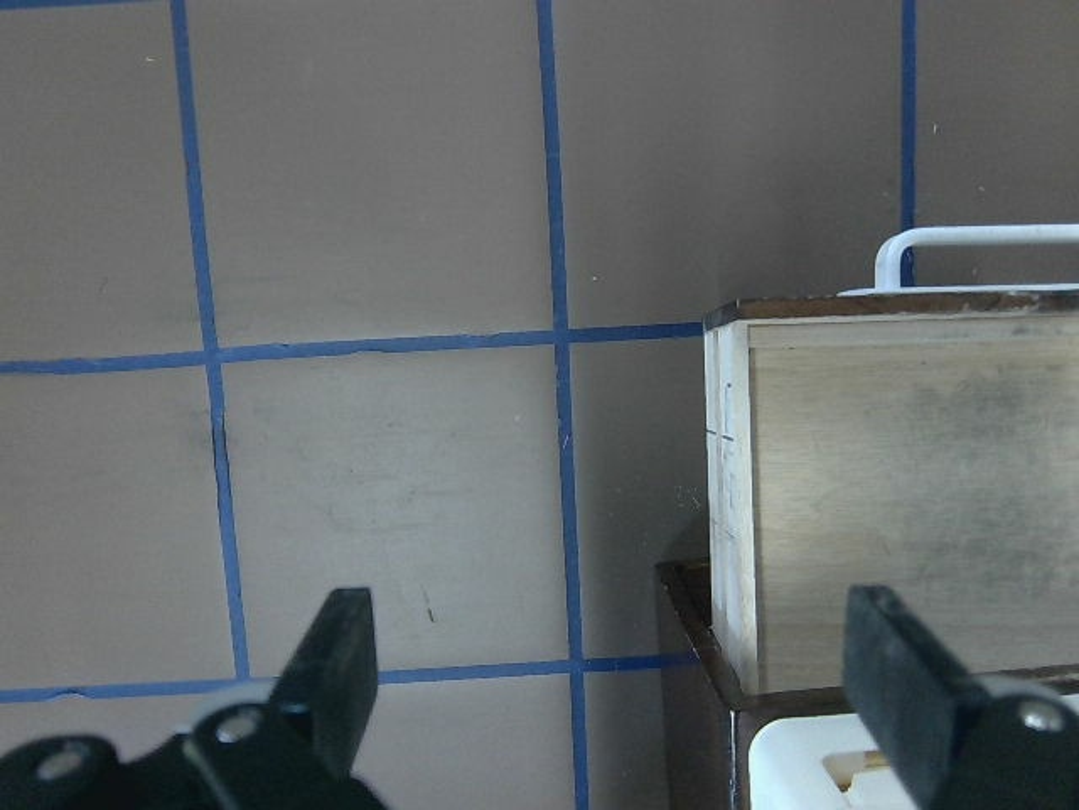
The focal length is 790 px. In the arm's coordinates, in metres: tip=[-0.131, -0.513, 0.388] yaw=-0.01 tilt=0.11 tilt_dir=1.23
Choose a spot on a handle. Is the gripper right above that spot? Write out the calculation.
Handle: at (965, 235)
Where the gripper would land: (562, 401)
Error right in the picture ~ 0.197 m
Error up in the picture ~ 0.094 m
Picture right, in the arm's axes = (cos(yaw), sin(yaw)) = (cos(-0.01), sin(-0.01)) = (1.000, -0.010)
Picture up, in the arm's axes = (-sin(yaw), cos(yaw)) = (0.010, 1.000)
Move = error right * picture right + error up * picture up = 0.197 * (1.000, -0.010) + 0.094 * (0.010, 1.000) = (0.198, 0.092) m
Goal = tip + move = (-0.131, -0.513) + (0.198, 0.092) = (0.067, -0.421) m
Length of the move = sqrt(0.198**2 + 0.092**2) = 0.218 m
Lined up (within 0.02 m)? 0.218 >= 0.02, so no
